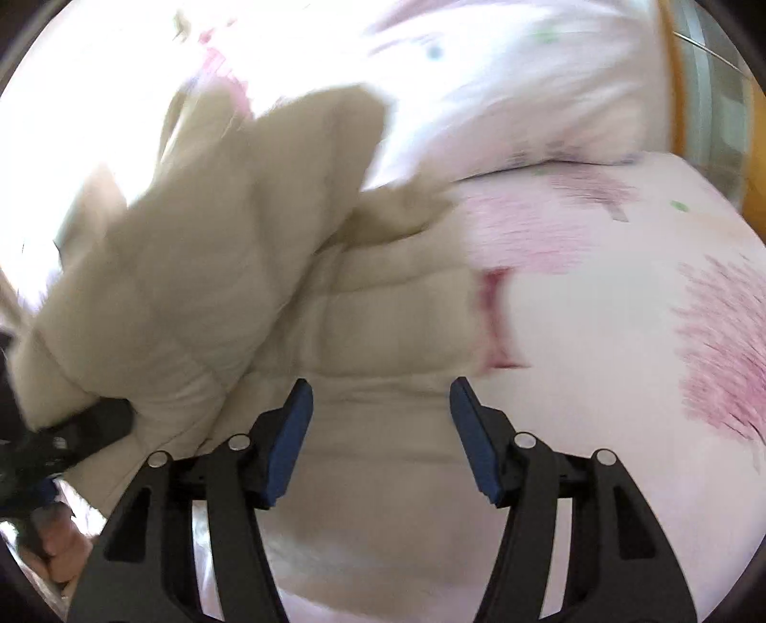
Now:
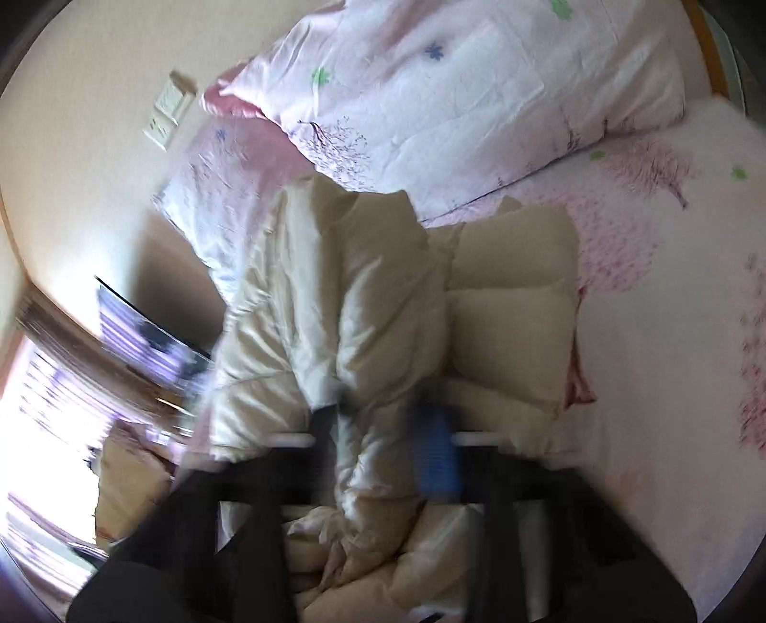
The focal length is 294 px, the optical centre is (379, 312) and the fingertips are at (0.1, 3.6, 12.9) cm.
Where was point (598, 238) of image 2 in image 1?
[534, 231]
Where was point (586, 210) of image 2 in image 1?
[523, 210]
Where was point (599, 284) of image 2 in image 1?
[531, 267]
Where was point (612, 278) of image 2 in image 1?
[545, 263]
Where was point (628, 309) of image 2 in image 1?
[559, 290]
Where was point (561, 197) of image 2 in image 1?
[500, 198]
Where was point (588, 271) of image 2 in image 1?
[521, 255]
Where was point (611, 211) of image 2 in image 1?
[549, 213]
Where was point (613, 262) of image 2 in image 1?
[547, 251]
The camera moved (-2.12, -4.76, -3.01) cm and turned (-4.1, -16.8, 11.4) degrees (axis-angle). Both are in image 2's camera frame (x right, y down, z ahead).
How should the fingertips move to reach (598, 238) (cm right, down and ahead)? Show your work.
Same point in image 1: (534, 231)
Lens distortion: noticeable, but triangulation still works here
Corrected for the turn = (534, 231) rotated by (4.1, 16.8, -11.4) degrees = (647, 138)
Shift in y = 138 - 238 = -100 px
Pixels from centre = 138 - 312 = -174 px
Depth = (focal length × move down - pixels from centre × move ahead) / shift = (294 × (-4.76) - (-174) × (-3.01)) / (-100) = (-1399.44 - 523.74) / (-100) = -1923.18 / (-100) = 19.2 cm
Right of the camera ≈ 18.6 cm
Down from the camera ≈ -6.3 cm
From the fingertips = (right, down, depth) - fingertips = (18.6, -6.3, 19.2) - (0.1, 3.6, 12.9) = (18.5, -9.9, 6.3) cm
Between the fingers? no
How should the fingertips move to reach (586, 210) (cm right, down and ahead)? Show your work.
Same point in image 1: (523, 210)
Lens distortion: noticeable, but triangulation still works here
Corrected for the turn = (523, 210) rotated by (4.1, 16.8, -11.4) degrees = (626, 117)
Shift in y = 117 - 210 = -93 px
Pixels from centre = 117 - 312 = -195 px
Depth = (focal length × move down - pixels from centre × move ahead) / shift = (294 × (-4.76) - (-195) × (-3.01)) / (-93) = (-1399.44 - 586.95) / (-93) = -1986.39 / (-93) = 21.4 cm
Right of the camera ≈ 19.5 cm
Down from the camera ≈ -9.6 cm
From the fingertips = (right, down, depth) - fingertips = (19.5, -9.6, 21.4) - (0.1, 3.6, 12.9) = (19.4, -13.2, 8.5) cm
Between the fingers? no
